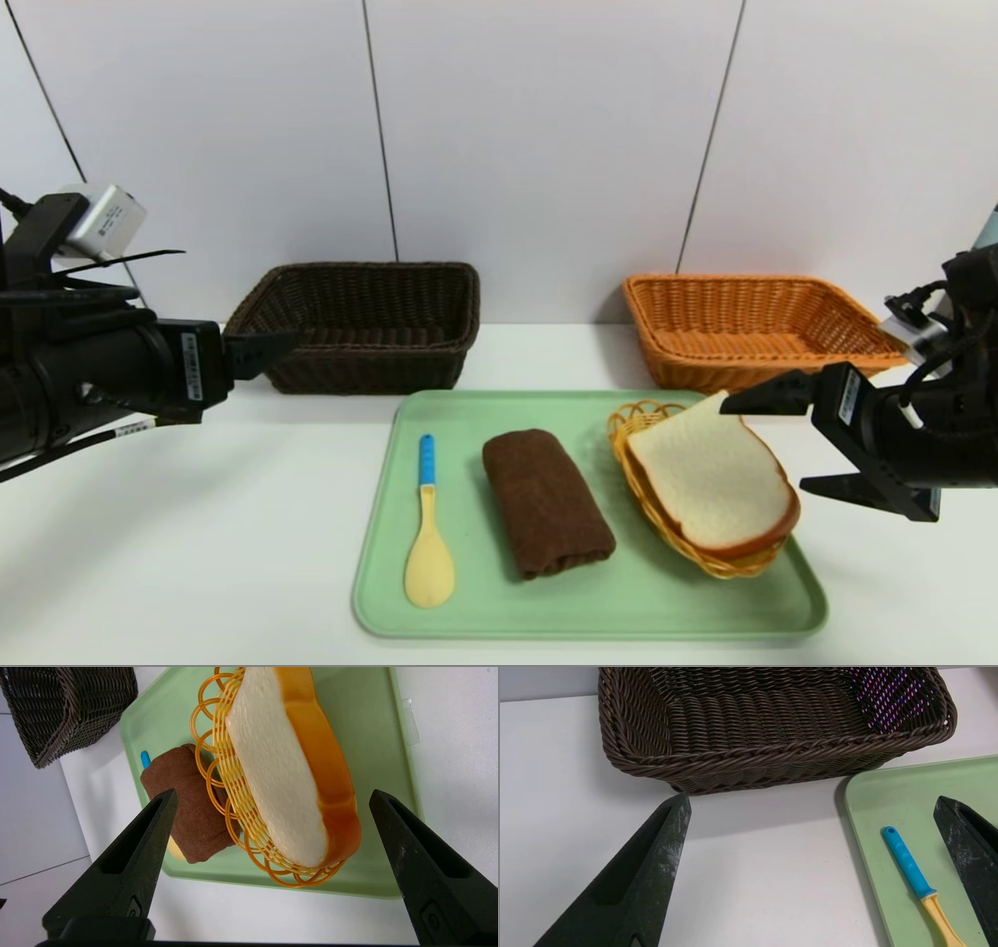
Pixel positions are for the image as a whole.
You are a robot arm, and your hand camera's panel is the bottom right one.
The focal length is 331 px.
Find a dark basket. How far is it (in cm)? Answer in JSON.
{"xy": [765, 715], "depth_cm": 39.5}
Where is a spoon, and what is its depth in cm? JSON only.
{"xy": [921, 884], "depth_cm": 30.5}
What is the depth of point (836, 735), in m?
0.388
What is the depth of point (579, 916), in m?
0.070
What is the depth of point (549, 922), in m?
0.279
